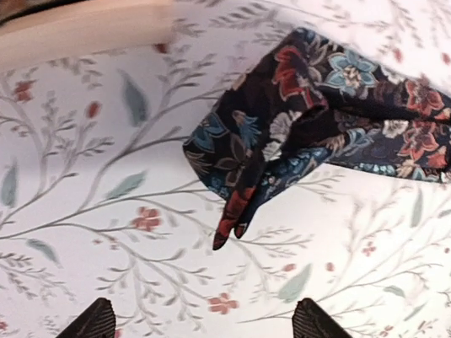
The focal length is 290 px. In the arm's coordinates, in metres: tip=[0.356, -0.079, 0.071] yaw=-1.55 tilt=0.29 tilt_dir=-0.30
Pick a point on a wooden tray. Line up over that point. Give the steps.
Wooden tray: pixel (127, 20)
Going straight down, the gripper lands at: (192, 237)
Gap right in the image ≈ -0.028 m
Gap up in the image ≈ 0.109 m
Image right, in the arm's axes = (cos(yaw), sin(yaw)) = (cos(-1.55), sin(-1.55)) = (0.021, -1.000)
Image up, in the arm's axes = (-sin(yaw), cos(yaw)) = (1.000, 0.021)
Move = gap right × image right + gap up × image up = -0.028 × (0.021, -1.000) + 0.109 × (1.000, 0.021) = (0.108, 0.030) m
New position = tip + move = (0.356, -0.079) + (0.108, 0.030) = (0.464, -0.049) m
Length of the move = √(0.108² + 0.030²) = 0.112 m
Lined up already (within 0.02 m)? 0.112 ≥ 0.02, so no
